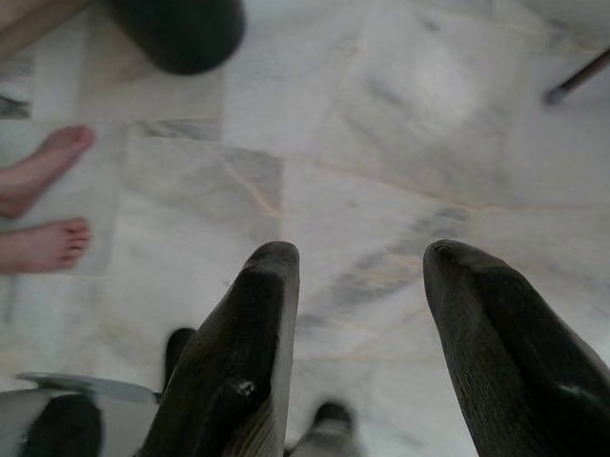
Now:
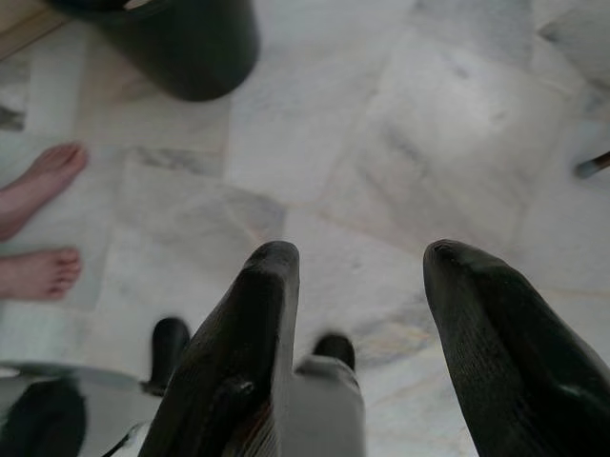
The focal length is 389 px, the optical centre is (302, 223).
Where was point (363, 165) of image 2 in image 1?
[351, 114]
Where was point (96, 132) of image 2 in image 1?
[98, 113]
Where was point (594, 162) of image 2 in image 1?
[562, 88]
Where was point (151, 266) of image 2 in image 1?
[158, 226]
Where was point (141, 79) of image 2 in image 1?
[138, 63]
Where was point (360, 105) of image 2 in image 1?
[343, 62]
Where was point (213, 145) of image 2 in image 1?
[209, 111]
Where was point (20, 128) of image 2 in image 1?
[26, 115]
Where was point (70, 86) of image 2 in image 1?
[71, 76]
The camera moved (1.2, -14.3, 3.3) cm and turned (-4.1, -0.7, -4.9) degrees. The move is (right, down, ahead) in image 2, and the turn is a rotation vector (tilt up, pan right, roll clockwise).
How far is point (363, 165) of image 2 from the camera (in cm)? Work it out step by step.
In image 1: (351, 114)
Lens distortion: small
Without the rotation = (351, 114) rotated by (4.1, 0.7, 4.9) degrees = (368, 88)
Shift in y = 88 - 165 = -77 px
Pixels from centre = 88 - 223 = -135 px
Depth = (focal length * move down - pixels from centre * move ahead) / shift = (389 * (-14.3) - (-135) * 3.3) / (-77) = (-5562.7 - (-445.5)) / (-77) = -5117.2 / (-77) = 66.5 cm
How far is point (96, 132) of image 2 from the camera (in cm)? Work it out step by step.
In image 1: (98, 113)
Lens distortion: small
Without the rotation = (98, 113) rotated by (4.1, 0.7, 4.9) degrees = (111, 66)
Shift in y = 66 - 132 = -66 px
Pixels from centre = 66 - 223 = -157 px
Depth = (focal length * move down - pixels from centre * move ahead) / shift = (389 * (-14.3) - (-157) * 3.3) / (-66) = (-5562.7 - (-518.1)) / (-66) = -5044.6 / (-66) = 76.4 cm
